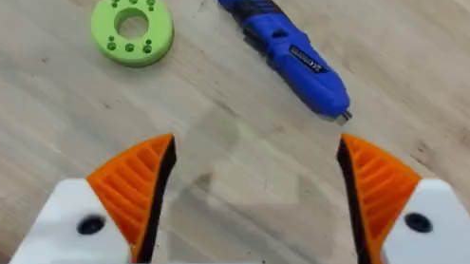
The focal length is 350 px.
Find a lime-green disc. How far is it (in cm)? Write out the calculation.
Pixel: (127, 3)
Opposite edges: (91, 27), (173, 27)
Span in the image = 173 - 91 = 82 px
Actual span ≈ 8.9 cm
Depth = focal length · actual span / span in the image = 350 · 8.9 / 82 = 38.0 cm
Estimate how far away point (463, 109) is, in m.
0.458
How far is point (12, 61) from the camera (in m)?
0.385
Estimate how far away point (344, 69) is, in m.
0.441
